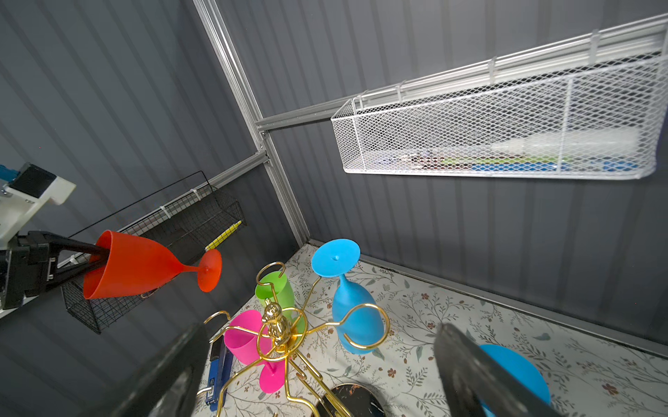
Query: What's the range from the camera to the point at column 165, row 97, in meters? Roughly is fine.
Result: 0.63 m
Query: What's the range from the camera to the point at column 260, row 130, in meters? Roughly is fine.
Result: 0.81 m
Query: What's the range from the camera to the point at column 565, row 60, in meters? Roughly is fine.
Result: 0.29 m
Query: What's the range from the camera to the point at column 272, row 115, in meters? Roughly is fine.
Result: 0.76 m
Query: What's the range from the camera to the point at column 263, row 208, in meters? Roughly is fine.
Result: 0.88 m
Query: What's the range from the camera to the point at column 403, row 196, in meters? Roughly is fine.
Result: 0.59 m
